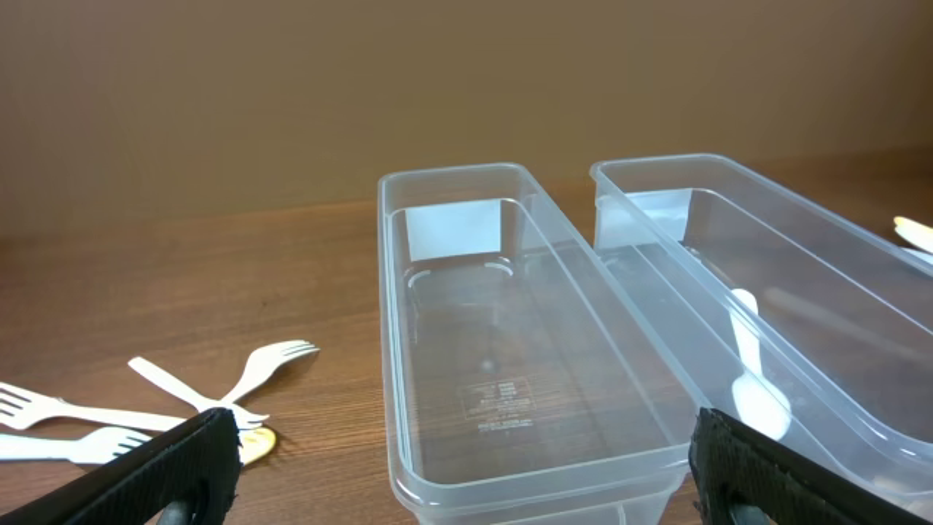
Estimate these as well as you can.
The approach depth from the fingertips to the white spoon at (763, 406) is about 135 mm.
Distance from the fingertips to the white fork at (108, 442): 304 mm.
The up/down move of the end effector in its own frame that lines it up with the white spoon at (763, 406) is 119 mm down.
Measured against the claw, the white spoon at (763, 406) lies right.
